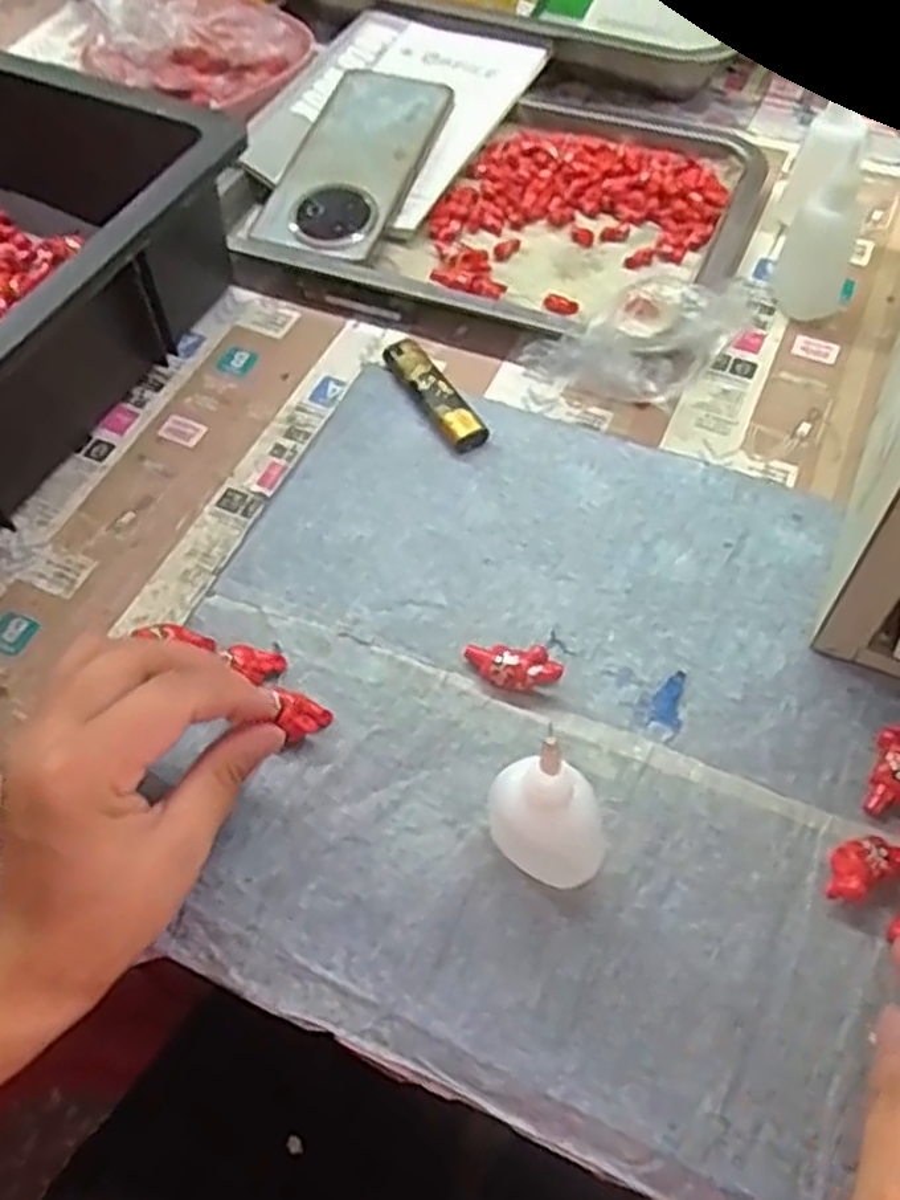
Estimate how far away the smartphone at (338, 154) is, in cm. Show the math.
Edges: (408, 78), (305, 252)
Physical span parallel to the image plane ~ 12.4 cm
Span in pixels = sqrt((408 - 305)**2 + (252 - 78)**2) = 202 px
Focal length ~ 910 px
Depth = focal length * physical span / span in pixels = 910 * 12.4 / 202 = 55.9 cm
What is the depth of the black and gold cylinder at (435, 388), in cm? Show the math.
Edges: (392, 343), (477, 448)
Physical span parallel to the image plane ~ 7.1 cm
Span in pixels = sqrt((477 - 392)**2 + (448 - 343)**2) = 135 px
Depth = focal length * physical span / span in pixels = 910 * 7.1 / 135 = 47.9 cm
